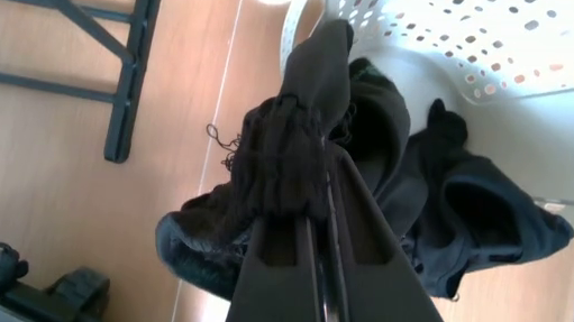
What is the true 3D distance from pixel 546,75 to pixel 112,159?
74.9 centimetres.
Which of these is closer to the viewer: pixel 156,279 or pixel 546,75?
Pixel 546,75.
Is it more than 50 centimetres from the camera to pixel 112,159?
Yes.
